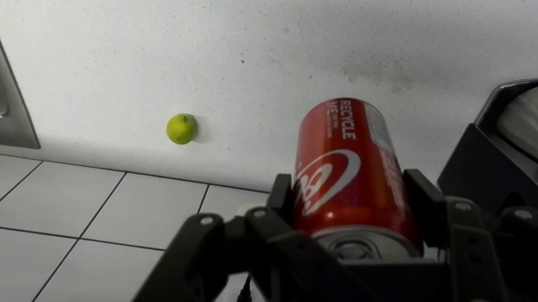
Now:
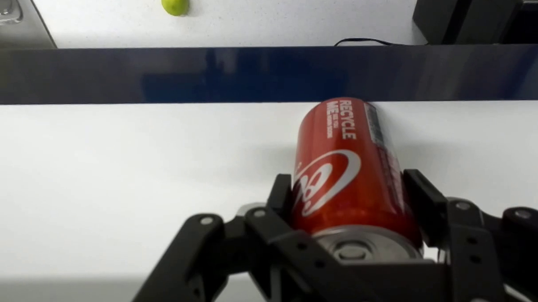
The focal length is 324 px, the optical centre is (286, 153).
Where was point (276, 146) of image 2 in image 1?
out of view
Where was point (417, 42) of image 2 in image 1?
hidden
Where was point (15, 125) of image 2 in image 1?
out of view
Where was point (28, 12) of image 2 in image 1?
[16, 111]
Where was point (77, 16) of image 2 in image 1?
[71, 122]
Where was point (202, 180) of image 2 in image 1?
out of view
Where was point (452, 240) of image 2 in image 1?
on the gripper
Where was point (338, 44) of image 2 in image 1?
hidden
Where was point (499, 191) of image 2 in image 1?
out of view
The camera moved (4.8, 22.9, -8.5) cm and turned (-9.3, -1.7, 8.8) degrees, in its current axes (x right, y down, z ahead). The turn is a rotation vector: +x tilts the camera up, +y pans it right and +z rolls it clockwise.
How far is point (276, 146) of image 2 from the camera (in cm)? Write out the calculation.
Same point in image 1: out of view, so can't triangulate
Estimated depth ≈ 22.4 cm
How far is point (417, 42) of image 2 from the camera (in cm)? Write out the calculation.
Same point in image 1: hidden, so can't triangulate
Estimated depth ≈ 86.4 cm
